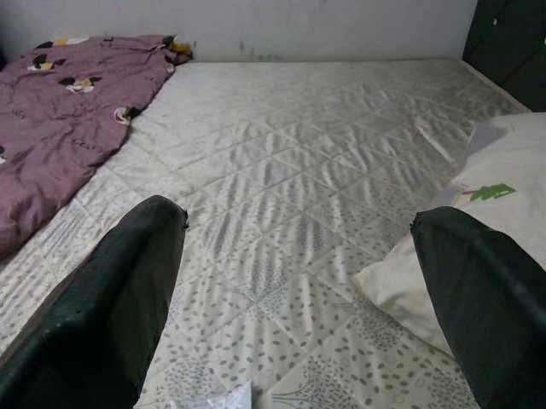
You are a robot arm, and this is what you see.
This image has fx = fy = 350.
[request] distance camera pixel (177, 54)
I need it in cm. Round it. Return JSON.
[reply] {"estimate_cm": 133}
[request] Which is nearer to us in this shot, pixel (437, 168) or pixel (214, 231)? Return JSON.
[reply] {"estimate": "pixel (214, 231)"}
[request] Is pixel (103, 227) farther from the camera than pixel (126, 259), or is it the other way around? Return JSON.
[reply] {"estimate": "pixel (103, 227)"}
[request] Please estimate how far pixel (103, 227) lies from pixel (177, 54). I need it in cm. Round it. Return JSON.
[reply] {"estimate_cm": 94}
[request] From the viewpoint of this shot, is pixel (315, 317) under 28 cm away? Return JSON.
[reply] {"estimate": false}
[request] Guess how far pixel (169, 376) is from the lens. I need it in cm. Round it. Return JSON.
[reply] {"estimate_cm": 41}
